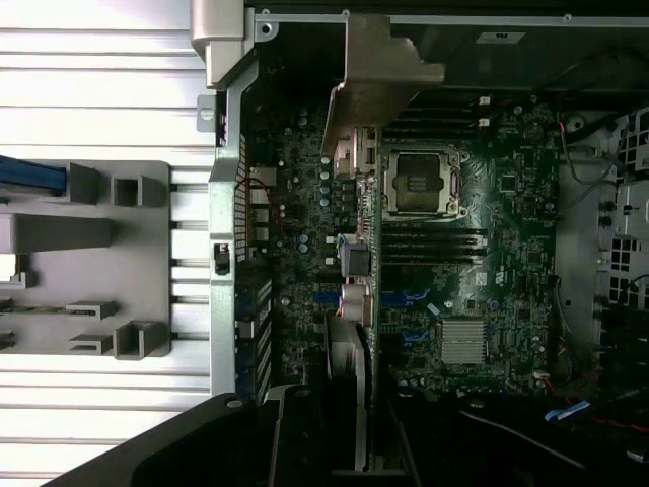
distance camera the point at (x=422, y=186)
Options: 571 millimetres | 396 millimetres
396 millimetres
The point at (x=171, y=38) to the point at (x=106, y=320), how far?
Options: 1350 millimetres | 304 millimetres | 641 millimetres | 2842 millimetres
304 millimetres
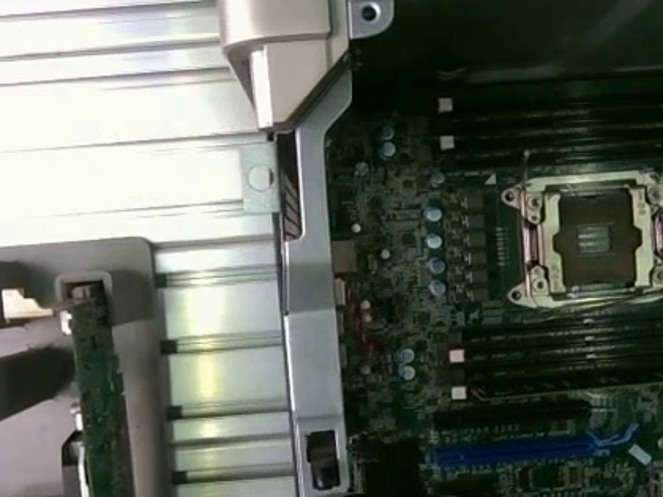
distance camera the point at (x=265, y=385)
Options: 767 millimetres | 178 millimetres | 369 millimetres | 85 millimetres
369 millimetres
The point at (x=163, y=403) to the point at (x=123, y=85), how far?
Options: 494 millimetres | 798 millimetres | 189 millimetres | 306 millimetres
189 millimetres
